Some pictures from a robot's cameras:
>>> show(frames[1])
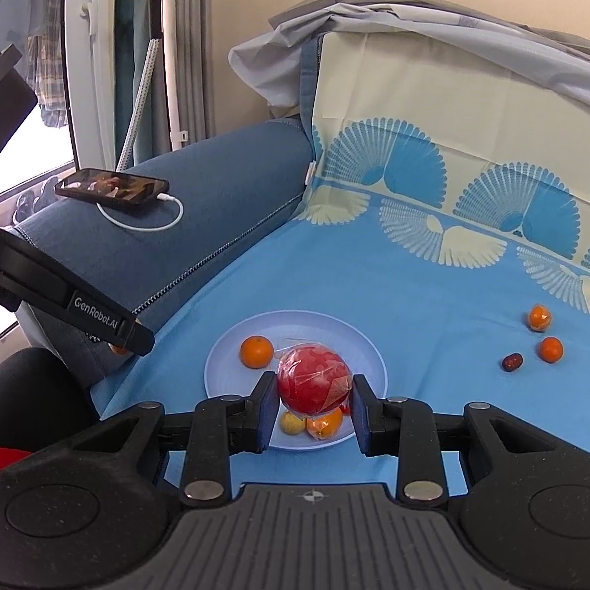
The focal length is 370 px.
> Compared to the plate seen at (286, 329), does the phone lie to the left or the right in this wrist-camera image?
Left
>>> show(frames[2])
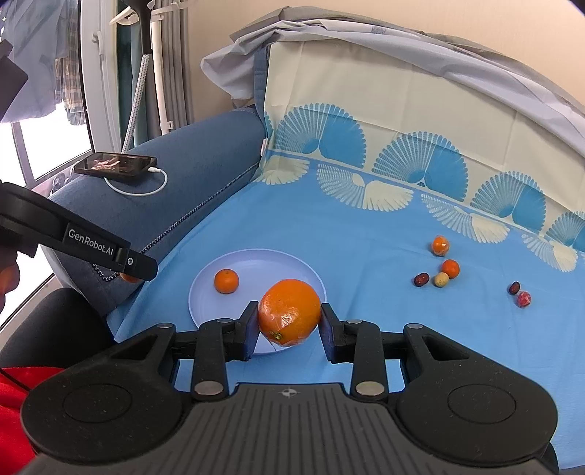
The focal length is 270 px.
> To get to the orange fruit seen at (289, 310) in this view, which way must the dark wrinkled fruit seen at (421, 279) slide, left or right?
Left
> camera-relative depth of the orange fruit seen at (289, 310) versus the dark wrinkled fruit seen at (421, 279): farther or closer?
Closer
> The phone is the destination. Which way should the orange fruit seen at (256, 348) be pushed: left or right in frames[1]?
Left
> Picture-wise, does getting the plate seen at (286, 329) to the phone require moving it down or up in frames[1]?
Up
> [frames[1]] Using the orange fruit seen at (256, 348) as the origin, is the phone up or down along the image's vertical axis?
Up
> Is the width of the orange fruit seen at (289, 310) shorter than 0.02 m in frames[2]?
No
